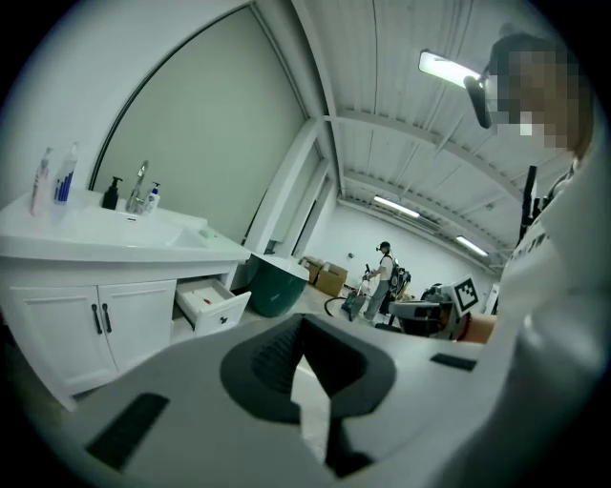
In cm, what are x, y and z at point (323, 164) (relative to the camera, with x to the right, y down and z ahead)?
(36.5, -157.4, 259.6)

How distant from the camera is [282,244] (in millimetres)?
2698

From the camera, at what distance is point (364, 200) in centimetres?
439.0

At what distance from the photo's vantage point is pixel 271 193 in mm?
1707

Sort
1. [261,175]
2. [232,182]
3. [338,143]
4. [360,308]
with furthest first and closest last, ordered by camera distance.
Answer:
[360,308] → [338,143] → [261,175] → [232,182]

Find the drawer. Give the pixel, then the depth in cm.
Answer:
(212, 306), 45.1 cm

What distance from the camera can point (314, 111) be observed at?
59.29 inches

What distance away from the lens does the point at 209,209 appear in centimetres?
111.1

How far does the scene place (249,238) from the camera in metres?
1.741

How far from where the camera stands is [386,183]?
2919 mm

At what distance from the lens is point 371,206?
4204 millimetres

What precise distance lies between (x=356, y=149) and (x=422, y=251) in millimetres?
3857

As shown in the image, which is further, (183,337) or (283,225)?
(283,225)

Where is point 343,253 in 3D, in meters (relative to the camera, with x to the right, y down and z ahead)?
(1.246, 0.283, 4.535)

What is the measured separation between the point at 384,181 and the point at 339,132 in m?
1.699

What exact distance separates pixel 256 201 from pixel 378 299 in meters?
2.482

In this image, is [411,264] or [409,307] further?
[411,264]

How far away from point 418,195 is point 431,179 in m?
0.685
